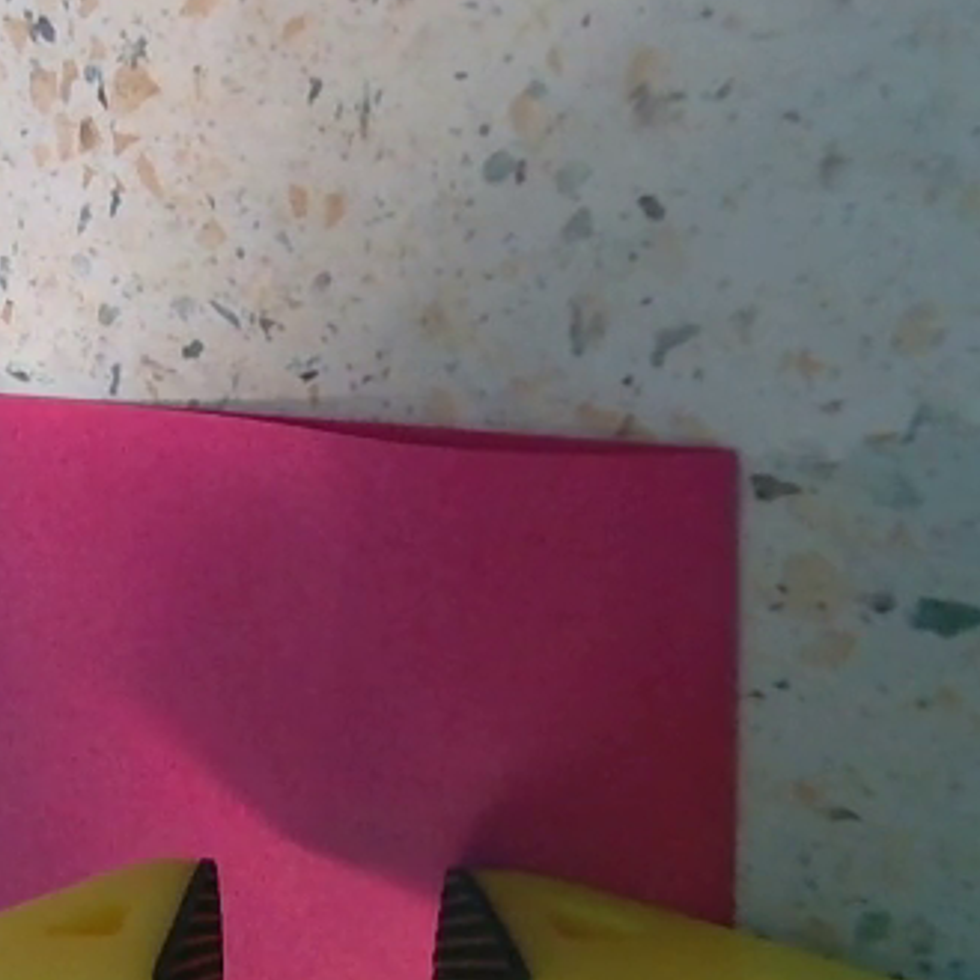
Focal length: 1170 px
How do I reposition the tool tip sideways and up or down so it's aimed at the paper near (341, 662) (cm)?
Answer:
Right by 0.0 centimeters, up by 1.8 centimeters.
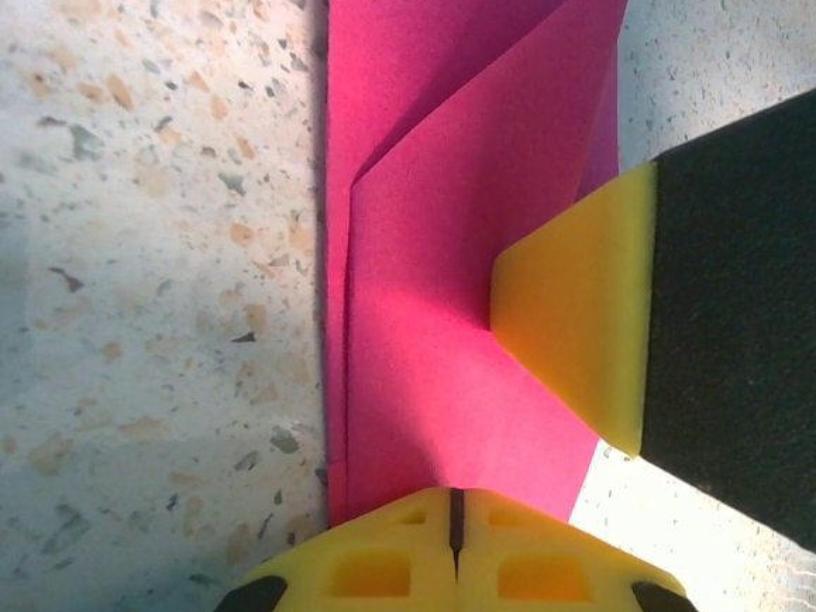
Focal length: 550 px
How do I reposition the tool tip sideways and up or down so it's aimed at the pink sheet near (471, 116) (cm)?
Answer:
Right by 0.2 centimeters, up by 6.0 centimeters.
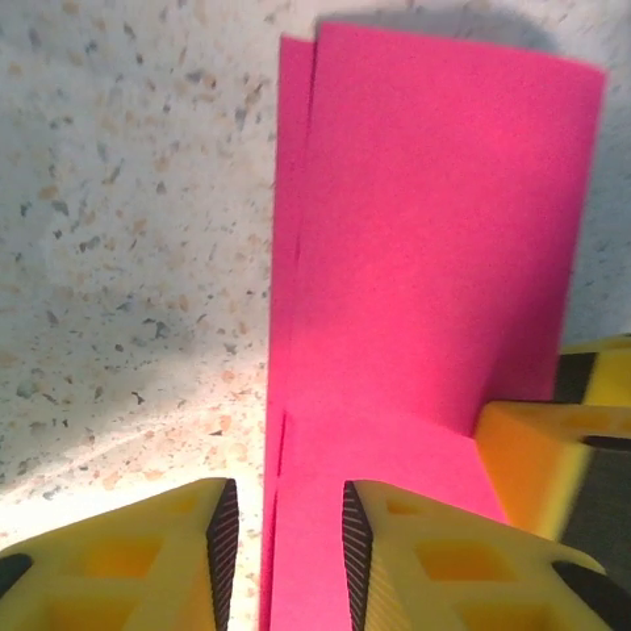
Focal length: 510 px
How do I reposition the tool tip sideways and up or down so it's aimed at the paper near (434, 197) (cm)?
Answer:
Right by 3.6 centimeters, up by 4.0 centimeters.
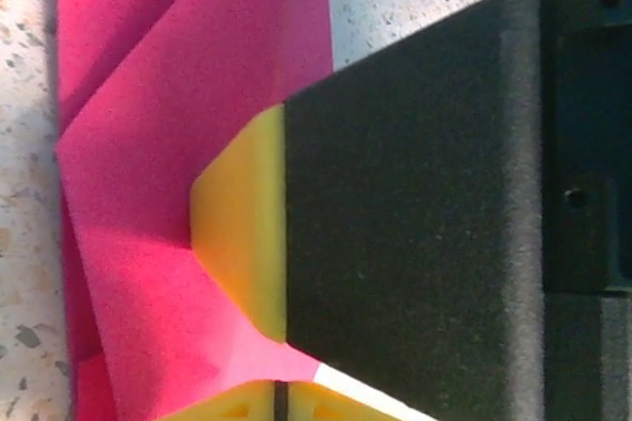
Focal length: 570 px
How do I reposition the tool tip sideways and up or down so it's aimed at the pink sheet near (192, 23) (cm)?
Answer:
Left by 2.0 centimeters, up by 5.2 centimeters.
